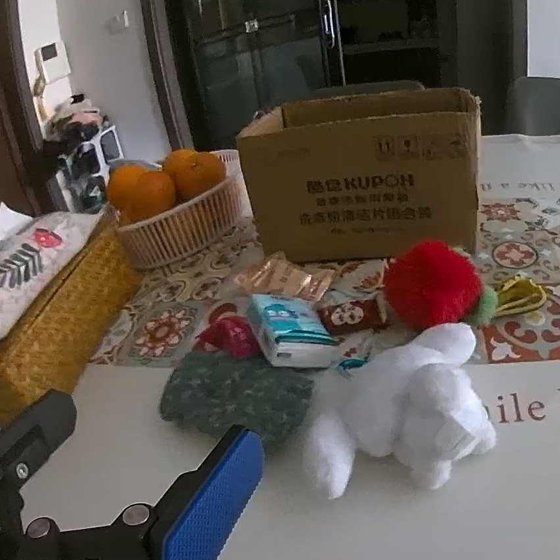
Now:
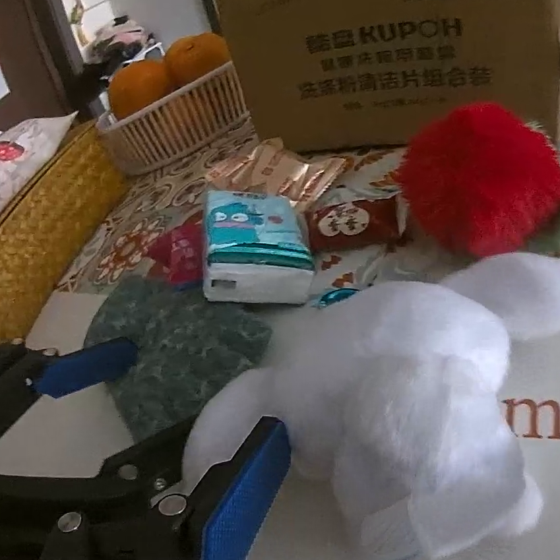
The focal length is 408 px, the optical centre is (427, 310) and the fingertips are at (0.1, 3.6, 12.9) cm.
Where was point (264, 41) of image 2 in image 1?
[275, 181]
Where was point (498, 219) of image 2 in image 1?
[444, 311]
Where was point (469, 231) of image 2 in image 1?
[429, 320]
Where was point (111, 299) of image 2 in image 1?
[183, 367]
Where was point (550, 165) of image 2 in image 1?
[472, 276]
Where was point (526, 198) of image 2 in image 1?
[459, 296]
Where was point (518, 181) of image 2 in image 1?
[454, 288]
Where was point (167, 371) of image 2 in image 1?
[257, 408]
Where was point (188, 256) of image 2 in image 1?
[243, 339]
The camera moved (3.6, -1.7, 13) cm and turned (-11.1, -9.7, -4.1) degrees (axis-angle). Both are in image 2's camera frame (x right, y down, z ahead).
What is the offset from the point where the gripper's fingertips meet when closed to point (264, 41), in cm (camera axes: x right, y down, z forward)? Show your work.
Match in image 1: (275, 181)
Lens distortion: too large to triangulate
Depth ≈ 21.7 cm
Right of the camera ≈ -11.2 cm
Down from the camera ≈ -18.4 cm
Offset = (right, down, depth) − fingertips = (-11.2, -18.4, 21.7) − (0.1, 3.6, 12.9) = (-11.3, -22.0, 8.8) cm
If I closed now, would that point be between the fingertips? no
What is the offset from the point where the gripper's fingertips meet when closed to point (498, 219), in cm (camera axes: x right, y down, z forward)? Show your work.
Match in image 1: (444, 311)
Lens distortion: too large to triangulate
Depth ≈ 16.3 cm
Right of the camera = (x − centre x) × depth ÷ focal length = (498 − 427) × 16.3 ÷ 408 = 2.8 cm
Down from the camera = (y − centre y) × depth ÷ focal length = (219 − 310) × 16.3 ÷ 408 = -3.6 cm
Offset = (right, down, depth) − fingertips = (2.8, -3.6, 16.3) − (0.1, 3.6, 12.9) = (2.7, -7.2, 3.4) cm
If I closed now, would that point be between the fingertips? no
